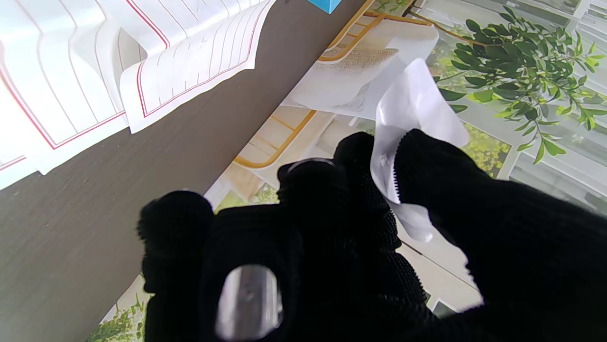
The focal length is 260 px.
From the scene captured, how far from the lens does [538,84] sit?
494 millimetres

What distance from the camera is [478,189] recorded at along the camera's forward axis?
0.215 feet

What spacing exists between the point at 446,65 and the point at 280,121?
0.363 metres

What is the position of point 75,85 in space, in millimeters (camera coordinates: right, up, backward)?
(-165, 58, -181)

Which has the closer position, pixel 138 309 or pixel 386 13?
pixel 138 309

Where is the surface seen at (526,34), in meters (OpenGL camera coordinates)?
(0.472, 0.292, -0.556)

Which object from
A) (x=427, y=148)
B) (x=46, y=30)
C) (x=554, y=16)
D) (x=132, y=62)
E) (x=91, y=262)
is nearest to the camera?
(x=427, y=148)

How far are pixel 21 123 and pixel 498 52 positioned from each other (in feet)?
2.377

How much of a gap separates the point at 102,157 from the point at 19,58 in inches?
4.53

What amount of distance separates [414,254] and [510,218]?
42.1cm

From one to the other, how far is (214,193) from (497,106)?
55.8 centimetres

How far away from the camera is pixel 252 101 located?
1.462 ft

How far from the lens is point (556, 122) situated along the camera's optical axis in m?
0.461

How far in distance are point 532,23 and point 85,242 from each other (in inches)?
35.51

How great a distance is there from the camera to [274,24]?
36.5 cm

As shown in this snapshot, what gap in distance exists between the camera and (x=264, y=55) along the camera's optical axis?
0.390 metres

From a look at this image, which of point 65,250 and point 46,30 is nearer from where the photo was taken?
point 46,30

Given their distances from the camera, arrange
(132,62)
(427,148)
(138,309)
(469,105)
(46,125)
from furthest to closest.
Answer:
1. (469,105)
2. (138,309)
3. (132,62)
4. (46,125)
5. (427,148)

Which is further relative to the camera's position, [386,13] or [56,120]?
[386,13]

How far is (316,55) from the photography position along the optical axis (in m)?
0.597

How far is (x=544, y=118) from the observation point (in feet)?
1.531

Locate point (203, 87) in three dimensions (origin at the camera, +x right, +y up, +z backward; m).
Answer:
(-0.127, 0.096, -0.308)

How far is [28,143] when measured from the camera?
0.574 ft
